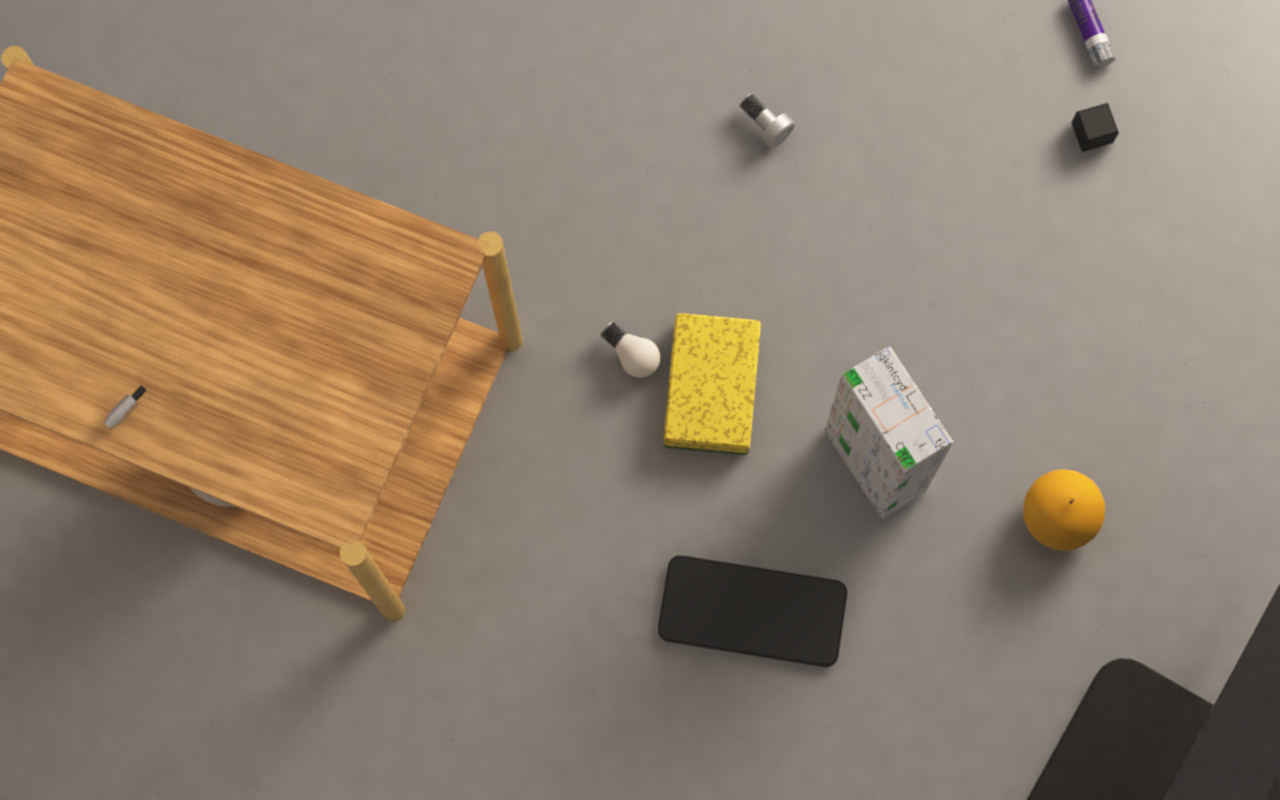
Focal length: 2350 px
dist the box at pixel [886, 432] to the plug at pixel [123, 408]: 0.55 metres
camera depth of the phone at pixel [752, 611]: 1.86 metres
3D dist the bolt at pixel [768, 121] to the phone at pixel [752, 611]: 0.41 metres
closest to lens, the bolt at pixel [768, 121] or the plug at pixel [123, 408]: the plug
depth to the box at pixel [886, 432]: 1.72 metres
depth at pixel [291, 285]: 1.67 metres
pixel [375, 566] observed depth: 1.67 metres
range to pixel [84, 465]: 1.90 metres
